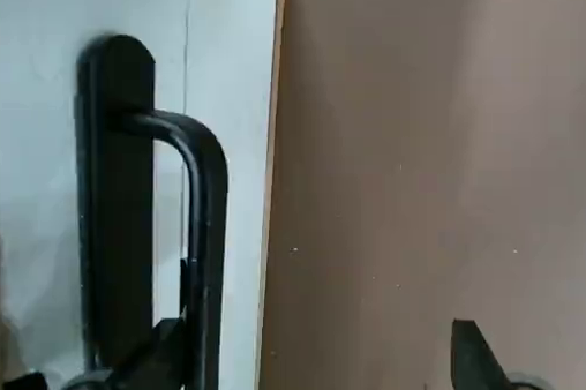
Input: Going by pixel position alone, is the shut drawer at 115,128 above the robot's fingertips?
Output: Yes
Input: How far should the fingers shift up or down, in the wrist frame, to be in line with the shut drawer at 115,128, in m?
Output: Up by 0.069 m
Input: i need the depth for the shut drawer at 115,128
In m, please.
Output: 0.129 m
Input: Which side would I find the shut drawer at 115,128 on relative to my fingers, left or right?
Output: Left
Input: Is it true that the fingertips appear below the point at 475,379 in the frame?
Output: No
